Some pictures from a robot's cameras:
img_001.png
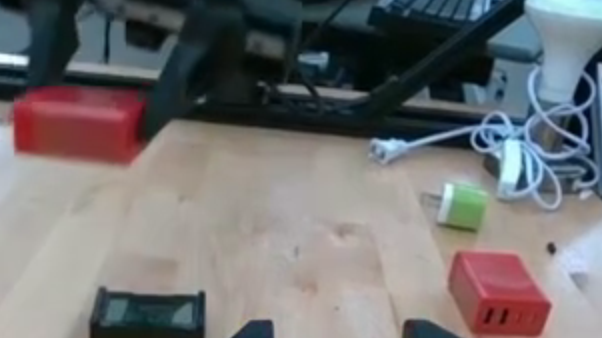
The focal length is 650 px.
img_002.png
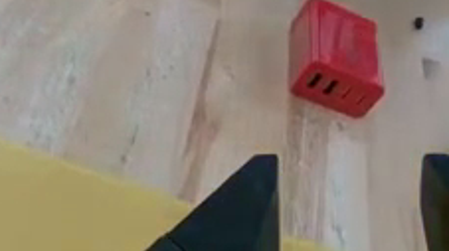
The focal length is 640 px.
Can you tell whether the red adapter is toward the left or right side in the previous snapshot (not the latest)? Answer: right
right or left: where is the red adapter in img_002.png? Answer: right
